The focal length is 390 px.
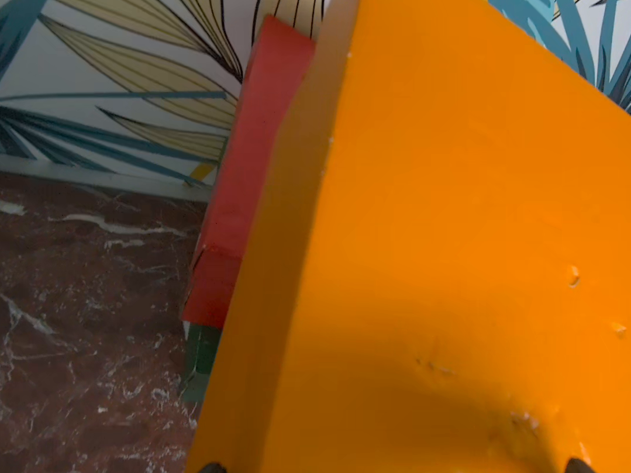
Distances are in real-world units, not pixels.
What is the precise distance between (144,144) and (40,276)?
6.80 inches

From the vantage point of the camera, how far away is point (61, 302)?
0.449 meters

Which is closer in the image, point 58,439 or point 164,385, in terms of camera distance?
point 58,439

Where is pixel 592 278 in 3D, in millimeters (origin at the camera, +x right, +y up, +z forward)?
(86, -12, 108)

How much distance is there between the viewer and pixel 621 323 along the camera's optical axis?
0.108 metres

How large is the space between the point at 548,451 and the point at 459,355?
3.3 cm

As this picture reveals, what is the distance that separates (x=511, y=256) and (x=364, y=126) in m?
0.050

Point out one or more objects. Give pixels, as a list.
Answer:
- red shoebox [252,148]
- dark green shoebox [200,354]

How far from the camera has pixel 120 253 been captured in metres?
0.494

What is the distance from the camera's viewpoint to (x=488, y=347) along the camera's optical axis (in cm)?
8.7

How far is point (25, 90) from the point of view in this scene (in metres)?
0.456

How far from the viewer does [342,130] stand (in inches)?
3.62

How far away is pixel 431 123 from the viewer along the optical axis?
0.336 ft

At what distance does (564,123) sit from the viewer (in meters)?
0.124

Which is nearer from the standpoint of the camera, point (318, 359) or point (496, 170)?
point (318, 359)

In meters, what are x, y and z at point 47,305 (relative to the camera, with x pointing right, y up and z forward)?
(-0.256, -0.065, 0.444)

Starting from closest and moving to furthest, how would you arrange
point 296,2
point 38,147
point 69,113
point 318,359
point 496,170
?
point 318,359, point 496,170, point 296,2, point 69,113, point 38,147

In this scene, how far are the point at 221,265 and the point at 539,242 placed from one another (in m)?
0.216
